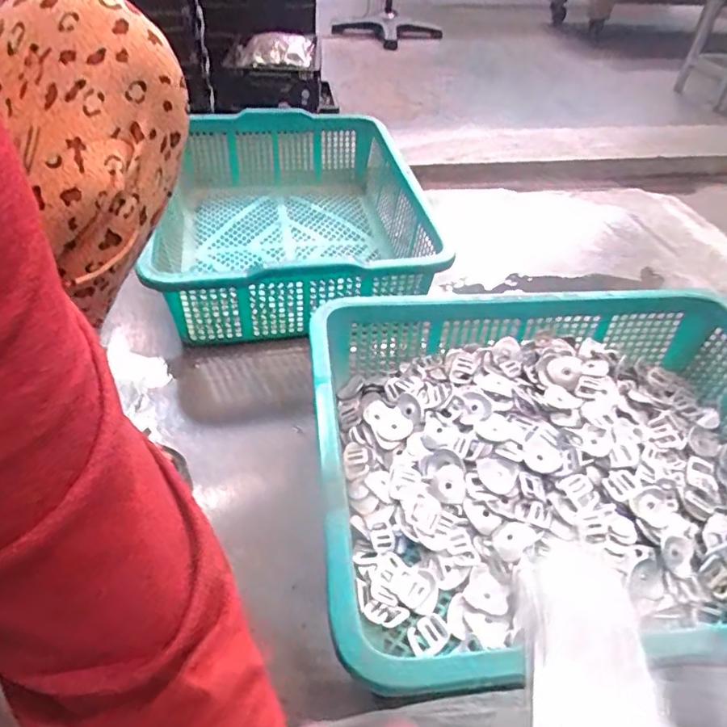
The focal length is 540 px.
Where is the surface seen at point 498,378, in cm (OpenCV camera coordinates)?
(14.5, 1.6, 57.9)

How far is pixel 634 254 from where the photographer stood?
0.914m

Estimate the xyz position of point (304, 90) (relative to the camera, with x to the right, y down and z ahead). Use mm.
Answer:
(-149, -695, 1377)

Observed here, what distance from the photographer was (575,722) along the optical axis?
149mm

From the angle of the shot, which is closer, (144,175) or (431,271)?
(144,175)

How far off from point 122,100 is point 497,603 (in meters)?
0.457

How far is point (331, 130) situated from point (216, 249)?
0.335 metres

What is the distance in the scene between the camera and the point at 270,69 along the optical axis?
1.374 metres

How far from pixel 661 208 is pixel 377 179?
549mm

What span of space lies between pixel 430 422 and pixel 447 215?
2.101 ft

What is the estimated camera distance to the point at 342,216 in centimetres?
92.2

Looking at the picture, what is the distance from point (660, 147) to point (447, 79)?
112.5 cm

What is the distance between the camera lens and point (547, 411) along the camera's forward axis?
553 millimetres

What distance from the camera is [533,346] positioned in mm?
617

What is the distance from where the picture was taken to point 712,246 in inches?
37.96

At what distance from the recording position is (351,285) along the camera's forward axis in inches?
25.90

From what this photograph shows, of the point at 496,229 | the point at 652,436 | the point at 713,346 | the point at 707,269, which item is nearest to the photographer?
the point at 652,436

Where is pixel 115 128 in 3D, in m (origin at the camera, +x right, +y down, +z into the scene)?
(-0.142, -0.135, 0.311)

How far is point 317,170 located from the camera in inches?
40.00

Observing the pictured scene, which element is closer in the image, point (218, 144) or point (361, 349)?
point (361, 349)

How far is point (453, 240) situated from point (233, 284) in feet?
2.039

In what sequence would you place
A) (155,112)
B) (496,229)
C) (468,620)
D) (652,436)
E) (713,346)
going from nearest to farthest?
(155,112) → (468,620) → (652,436) → (713,346) → (496,229)

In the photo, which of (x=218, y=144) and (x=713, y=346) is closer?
(x=713, y=346)
